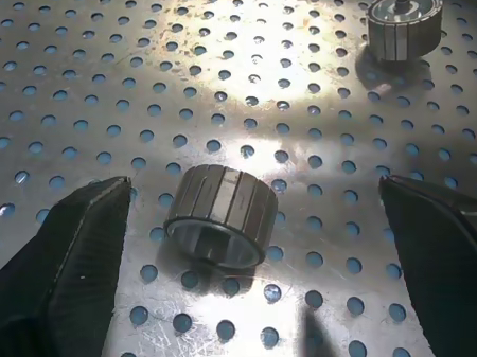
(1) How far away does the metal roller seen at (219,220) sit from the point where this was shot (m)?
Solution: 0.126 m
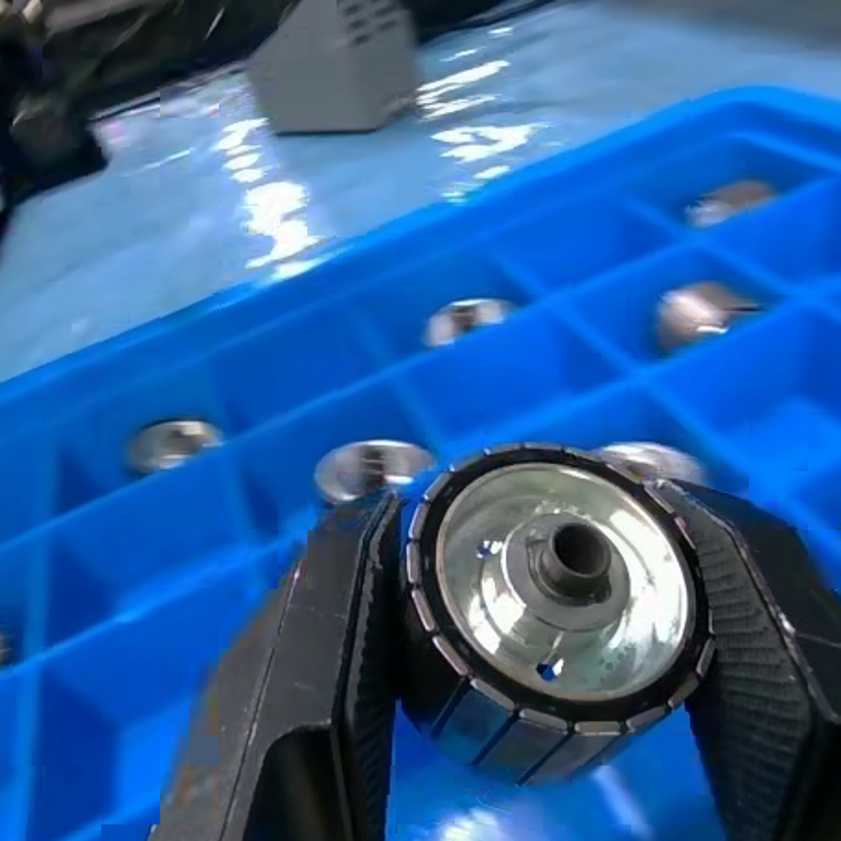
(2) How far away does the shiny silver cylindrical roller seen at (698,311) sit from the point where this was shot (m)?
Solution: 0.207 m
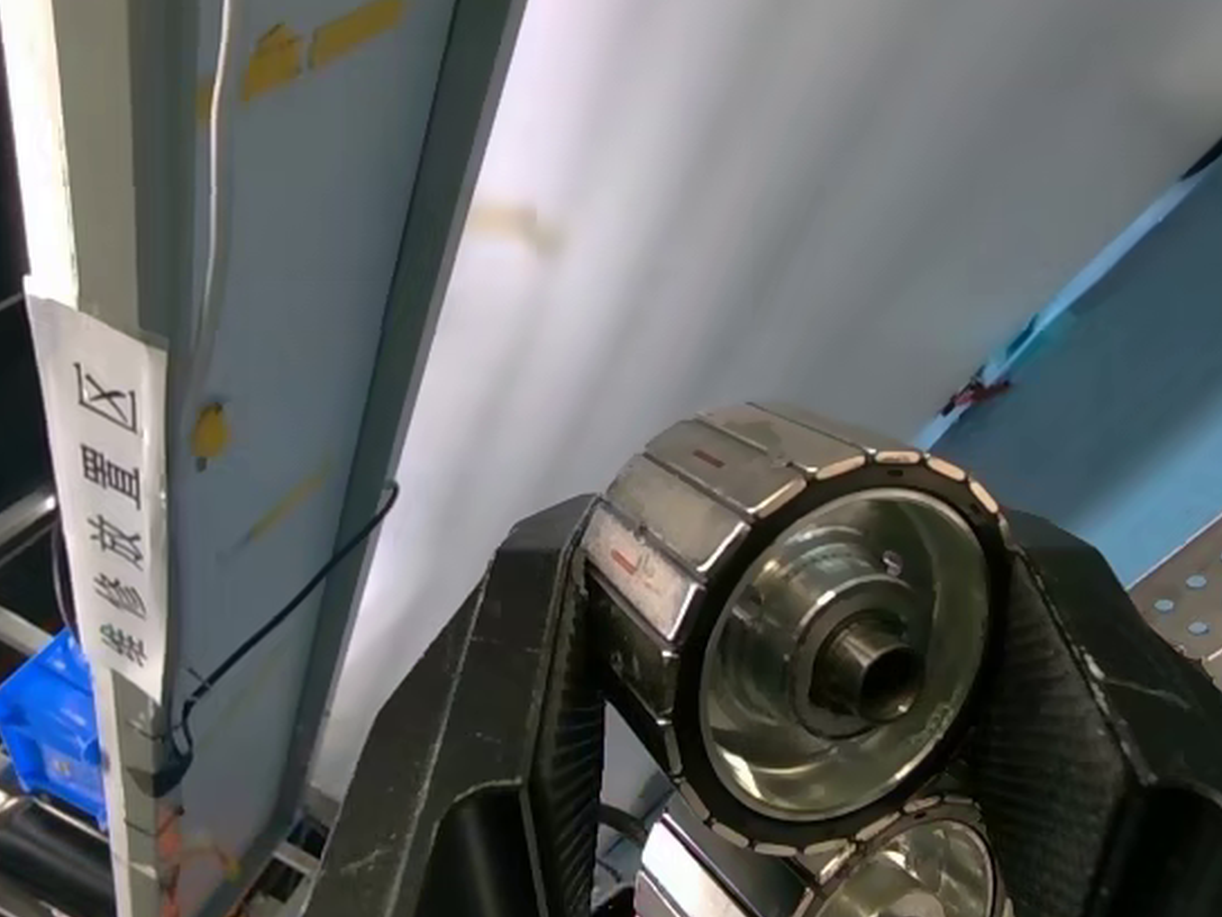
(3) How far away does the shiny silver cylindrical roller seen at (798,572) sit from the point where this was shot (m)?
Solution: 0.073 m
